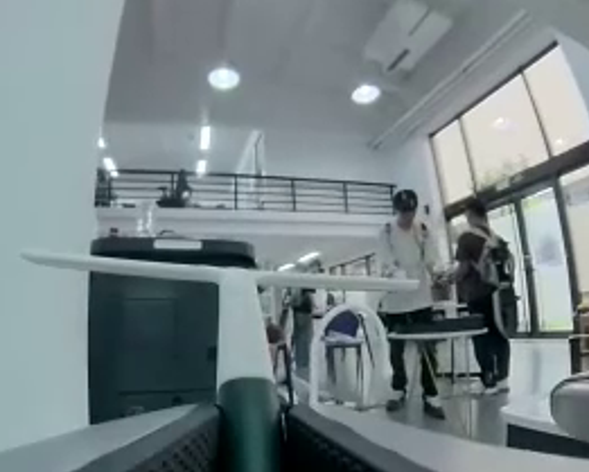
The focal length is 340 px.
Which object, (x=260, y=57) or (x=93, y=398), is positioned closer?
(x=93, y=398)

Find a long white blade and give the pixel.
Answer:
(197, 269)

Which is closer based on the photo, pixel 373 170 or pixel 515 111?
pixel 515 111

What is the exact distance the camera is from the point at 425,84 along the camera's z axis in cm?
595.9

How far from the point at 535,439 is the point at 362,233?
618.5 cm

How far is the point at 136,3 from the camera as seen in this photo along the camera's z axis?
407.9 cm

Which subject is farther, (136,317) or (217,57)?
(217,57)

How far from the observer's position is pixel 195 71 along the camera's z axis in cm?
543.4

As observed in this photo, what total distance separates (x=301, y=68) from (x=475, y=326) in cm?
544.4

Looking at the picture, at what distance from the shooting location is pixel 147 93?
5389 mm

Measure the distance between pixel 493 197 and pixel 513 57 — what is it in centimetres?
240.8

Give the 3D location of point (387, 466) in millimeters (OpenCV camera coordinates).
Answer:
(21, 49, 65)

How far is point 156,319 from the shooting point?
0.85m

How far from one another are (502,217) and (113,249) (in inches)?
256.06

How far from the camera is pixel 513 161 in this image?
5.43m

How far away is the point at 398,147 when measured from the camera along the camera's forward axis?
24.517 feet

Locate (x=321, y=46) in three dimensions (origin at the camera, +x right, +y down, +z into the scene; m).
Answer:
(0.503, -3.133, 5.273)

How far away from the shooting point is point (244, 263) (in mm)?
1005
